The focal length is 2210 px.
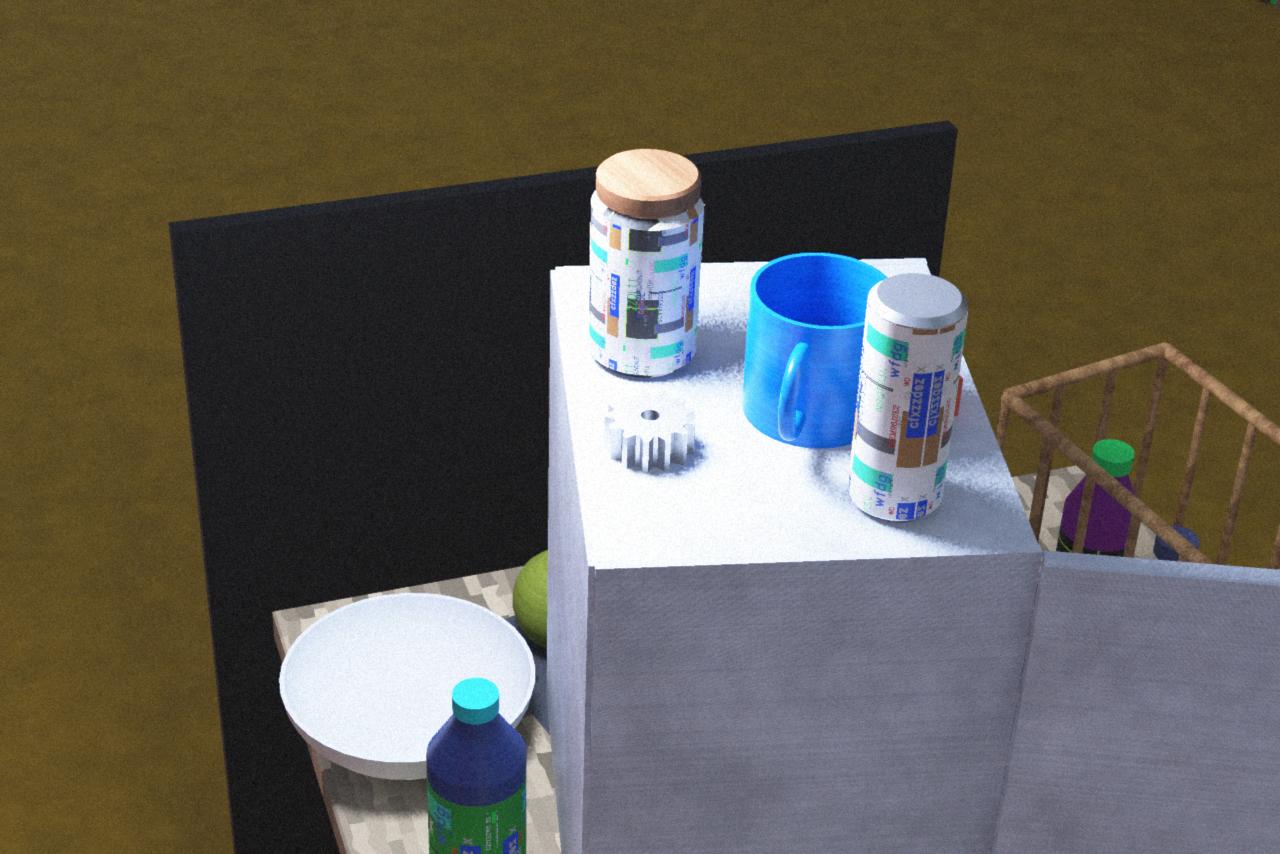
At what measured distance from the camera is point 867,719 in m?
1.26

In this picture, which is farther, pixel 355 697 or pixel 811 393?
pixel 355 697

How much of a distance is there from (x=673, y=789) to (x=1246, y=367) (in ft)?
8.64

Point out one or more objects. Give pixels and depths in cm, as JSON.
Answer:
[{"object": "bottle", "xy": [476, 777], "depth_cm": 140.2}, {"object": "gear", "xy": [649, 430], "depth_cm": 125.2}]

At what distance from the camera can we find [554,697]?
5.056ft

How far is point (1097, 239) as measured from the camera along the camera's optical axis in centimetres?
403.7

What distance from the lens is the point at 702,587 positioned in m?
1.20

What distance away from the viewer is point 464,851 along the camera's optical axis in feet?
4.71

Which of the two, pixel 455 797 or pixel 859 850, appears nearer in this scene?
pixel 859 850

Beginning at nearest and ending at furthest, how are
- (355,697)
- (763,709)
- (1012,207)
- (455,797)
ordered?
1. (763,709)
2. (455,797)
3. (355,697)
4. (1012,207)

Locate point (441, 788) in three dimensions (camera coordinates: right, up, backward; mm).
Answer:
(-127, -232, -1414)

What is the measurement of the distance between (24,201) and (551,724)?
2.73 meters

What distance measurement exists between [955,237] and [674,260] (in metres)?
2.81

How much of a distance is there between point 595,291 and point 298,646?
44.3 centimetres

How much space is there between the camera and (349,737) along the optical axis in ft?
5.24

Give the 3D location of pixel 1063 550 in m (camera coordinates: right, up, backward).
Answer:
(0.320, -0.093, -1.665)

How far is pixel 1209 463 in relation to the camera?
136.50 inches

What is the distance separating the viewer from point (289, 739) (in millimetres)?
2282
